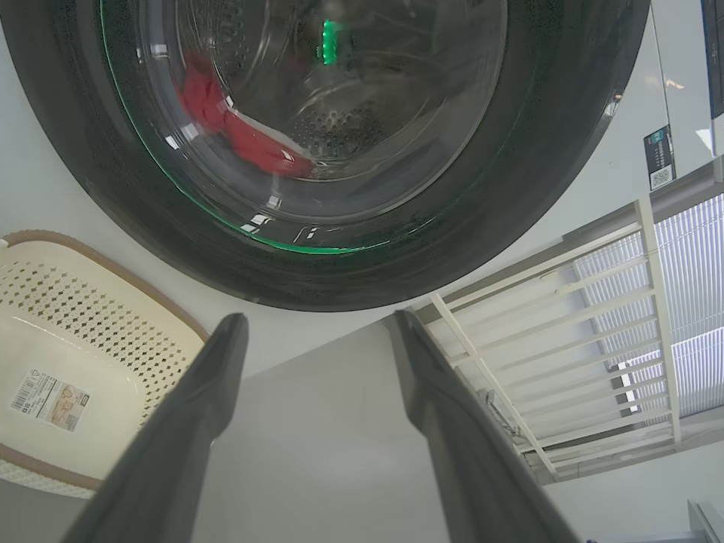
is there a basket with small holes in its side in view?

yes, a cream one

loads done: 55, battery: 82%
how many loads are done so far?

55 loads

Depth-wise, which is further back, the point at (326, 211) or the spot at (514, 189)?

point at (326, 211)

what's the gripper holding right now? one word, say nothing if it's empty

nothing

Depth reading at the point at (47, 75) (centimeters)?

26.0

Judging from the image, how far is the point at (414, 91) from the spot at (514, 189) (centimeters)?

13.5

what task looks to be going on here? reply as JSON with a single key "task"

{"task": "doing laundry with a front-loading washing machine"}

